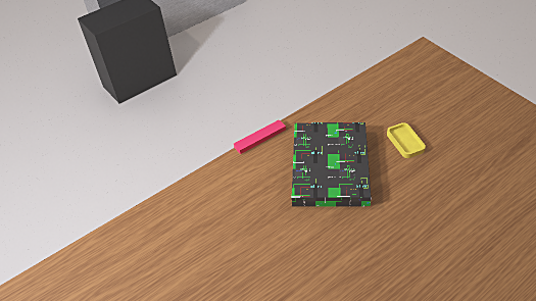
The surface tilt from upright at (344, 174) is 90 deg.
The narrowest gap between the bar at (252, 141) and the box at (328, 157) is 2.2 cm.
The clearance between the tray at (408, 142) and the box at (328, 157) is 4.7 cm.
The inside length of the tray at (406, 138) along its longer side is 7.8 cm.
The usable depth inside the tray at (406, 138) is 0.8 cm.
